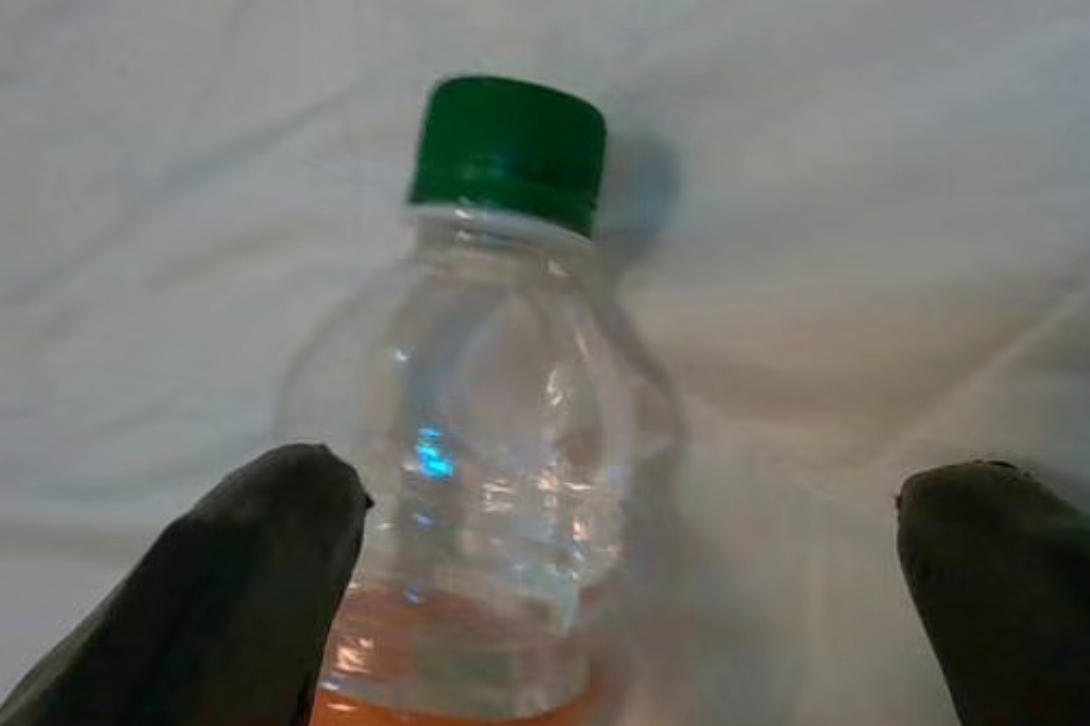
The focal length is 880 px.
- Can u tell how long the green cap at (x=515, y=147) is
A: 0.027 m
B: 0.041 m
- A
- Guess how far the green cap at (x=515, y=147) is from the lens.
A: 0.121 m
B: 0.072 m
- A
- To grasp the green cap at (x=515, y=147), what opening width is needed? [m]
- 0.018 m
